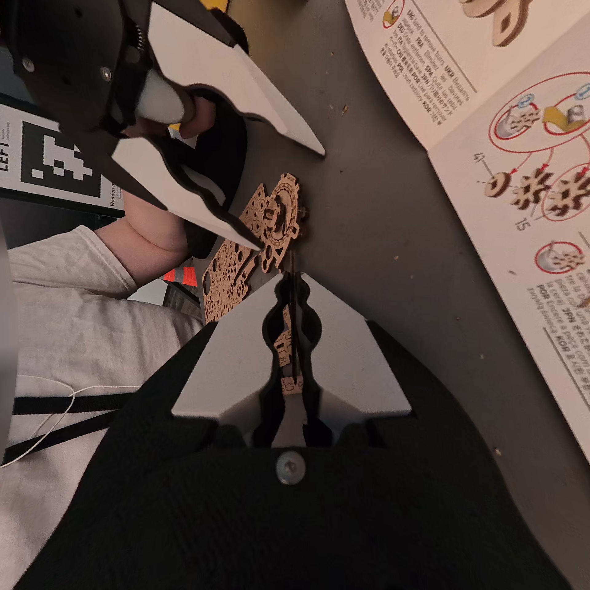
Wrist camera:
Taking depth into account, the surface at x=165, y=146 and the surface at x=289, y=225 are 9.1 cm apart.
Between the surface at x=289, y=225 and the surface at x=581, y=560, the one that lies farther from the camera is the surface at x=289, y=225.
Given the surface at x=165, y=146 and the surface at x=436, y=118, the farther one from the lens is the surface at x=165, y=146.
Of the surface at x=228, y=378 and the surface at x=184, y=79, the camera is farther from the surface at x=184, y=79.
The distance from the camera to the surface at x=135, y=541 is 4.1 cm.
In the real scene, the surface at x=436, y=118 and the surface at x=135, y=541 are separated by 14.0 cm, point to point.
